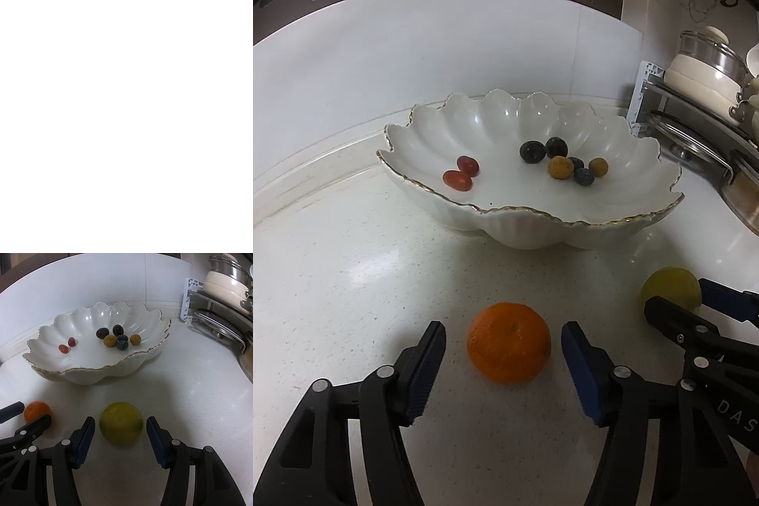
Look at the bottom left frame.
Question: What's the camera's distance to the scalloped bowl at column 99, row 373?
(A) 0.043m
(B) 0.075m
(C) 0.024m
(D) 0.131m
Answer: D

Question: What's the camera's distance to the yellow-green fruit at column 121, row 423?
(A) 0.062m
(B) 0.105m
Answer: B

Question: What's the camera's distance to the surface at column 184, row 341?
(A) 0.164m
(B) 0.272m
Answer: B

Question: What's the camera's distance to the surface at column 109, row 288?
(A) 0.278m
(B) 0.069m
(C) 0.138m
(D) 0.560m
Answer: A

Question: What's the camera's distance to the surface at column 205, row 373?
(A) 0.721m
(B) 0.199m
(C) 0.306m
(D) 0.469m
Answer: B

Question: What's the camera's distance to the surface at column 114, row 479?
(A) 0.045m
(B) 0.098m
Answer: B

